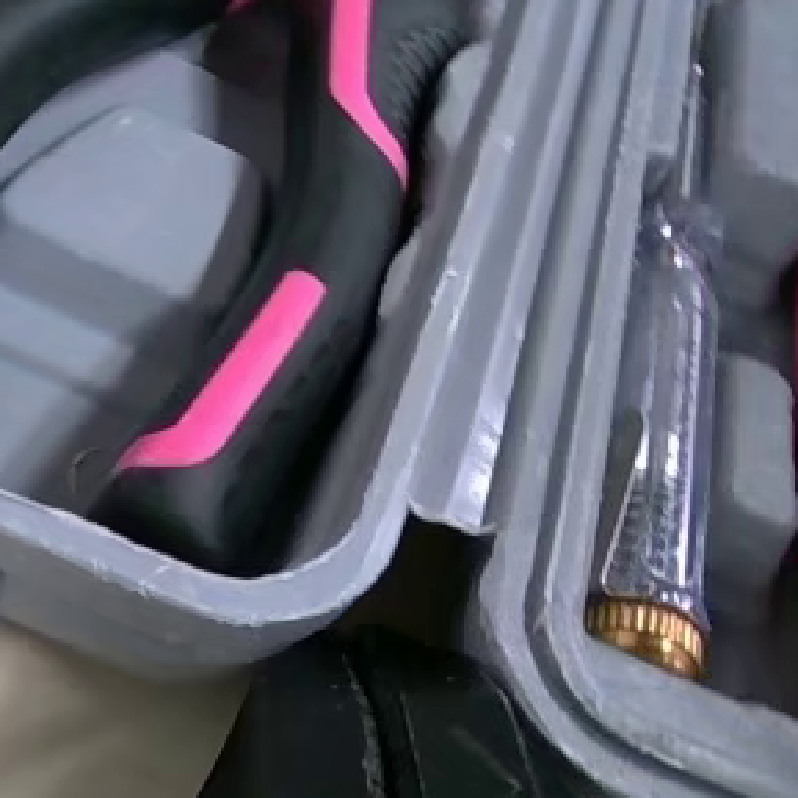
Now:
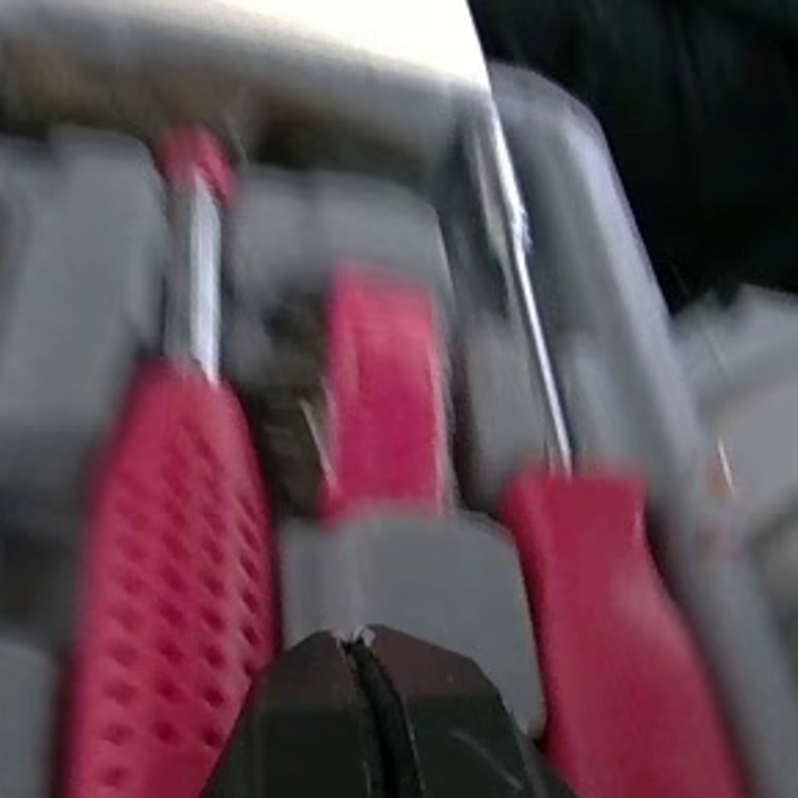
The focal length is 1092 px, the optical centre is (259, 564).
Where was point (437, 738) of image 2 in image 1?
on the gripper
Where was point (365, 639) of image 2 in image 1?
on the gripper
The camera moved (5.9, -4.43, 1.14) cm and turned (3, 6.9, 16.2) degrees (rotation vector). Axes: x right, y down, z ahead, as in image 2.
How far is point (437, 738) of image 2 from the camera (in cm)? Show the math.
Same point in image 1: it moves with the camera, so can't triangulate
Estimated depth: about 7.0 cm
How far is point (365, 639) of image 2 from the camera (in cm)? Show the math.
Same point in image 1: it moves with the camera, so can't triangulate
Estimated depth: about 8.8 cm
